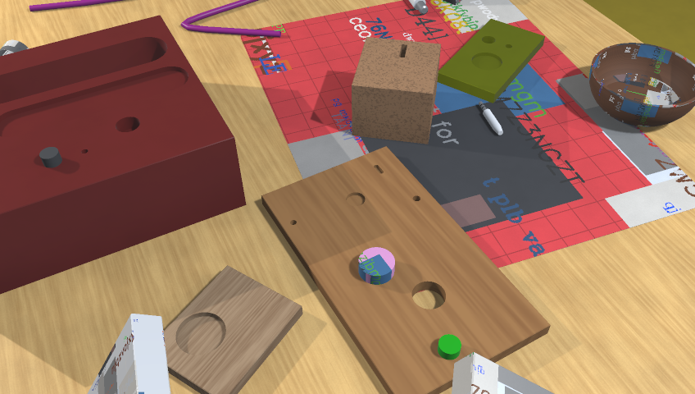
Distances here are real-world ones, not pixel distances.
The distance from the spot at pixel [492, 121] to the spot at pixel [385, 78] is 4 inches.
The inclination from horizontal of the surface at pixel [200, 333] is 0°.
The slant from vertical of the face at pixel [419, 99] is 0°.
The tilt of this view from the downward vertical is 44°.
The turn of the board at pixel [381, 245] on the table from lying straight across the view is 60°.
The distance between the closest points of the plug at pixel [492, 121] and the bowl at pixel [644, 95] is 3 inches.
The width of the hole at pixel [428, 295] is 1 inch.
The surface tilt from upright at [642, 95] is 90°.
